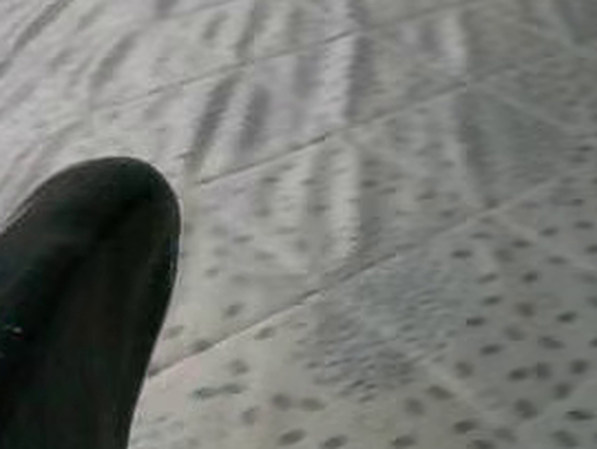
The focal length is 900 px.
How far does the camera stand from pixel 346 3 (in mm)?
639

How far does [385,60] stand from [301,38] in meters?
0.06

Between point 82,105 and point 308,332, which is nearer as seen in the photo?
point 308,332

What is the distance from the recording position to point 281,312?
367mm

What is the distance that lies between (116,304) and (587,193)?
38.3 cm

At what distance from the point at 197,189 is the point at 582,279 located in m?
0.19

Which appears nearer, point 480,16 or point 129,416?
point 129,416

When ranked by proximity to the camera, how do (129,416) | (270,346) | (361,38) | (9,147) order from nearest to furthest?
(129,416) < (270,346) < (9,147) < (361,38)

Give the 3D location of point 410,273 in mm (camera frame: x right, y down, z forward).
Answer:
(48, 21, 386)

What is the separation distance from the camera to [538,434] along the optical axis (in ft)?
1.02

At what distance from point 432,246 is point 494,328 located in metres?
0.06

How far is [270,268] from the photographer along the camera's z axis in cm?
39.0

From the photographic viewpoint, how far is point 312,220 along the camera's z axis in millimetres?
419

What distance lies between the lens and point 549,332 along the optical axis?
0.35 metres

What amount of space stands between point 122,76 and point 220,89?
61 mm

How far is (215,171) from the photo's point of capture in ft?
1.49

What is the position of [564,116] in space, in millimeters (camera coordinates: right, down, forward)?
(153, -62, 501)

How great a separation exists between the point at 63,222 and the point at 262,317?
0.929 feet

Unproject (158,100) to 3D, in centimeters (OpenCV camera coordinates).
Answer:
(-7.9, -7.1, 51.9)

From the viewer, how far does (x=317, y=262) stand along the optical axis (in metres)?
0.39

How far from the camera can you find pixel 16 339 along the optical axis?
0.07 meters

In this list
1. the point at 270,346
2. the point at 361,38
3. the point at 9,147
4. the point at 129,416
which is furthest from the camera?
the point at 361,38

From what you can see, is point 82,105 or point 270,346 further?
point 82,105
